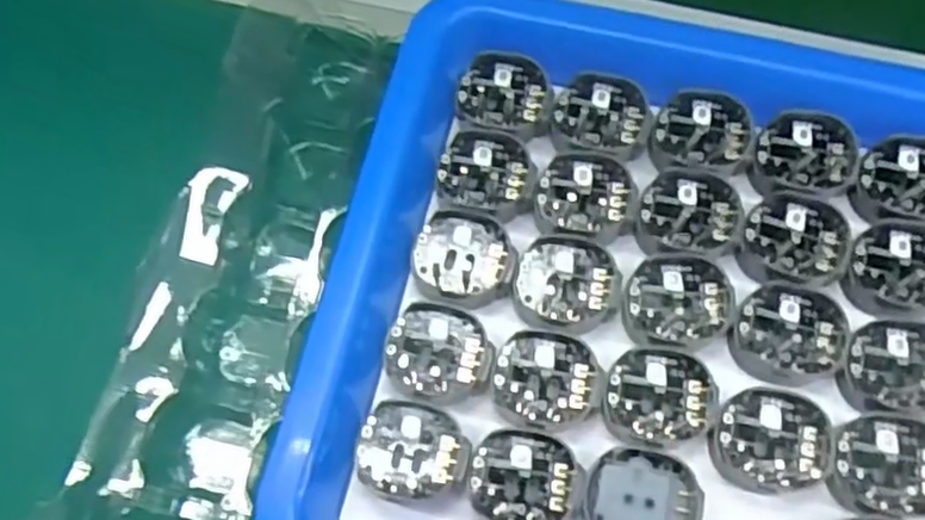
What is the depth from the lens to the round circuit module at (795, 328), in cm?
21.0
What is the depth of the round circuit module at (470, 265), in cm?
21.8
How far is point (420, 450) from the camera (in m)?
0.200
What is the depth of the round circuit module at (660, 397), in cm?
20.5
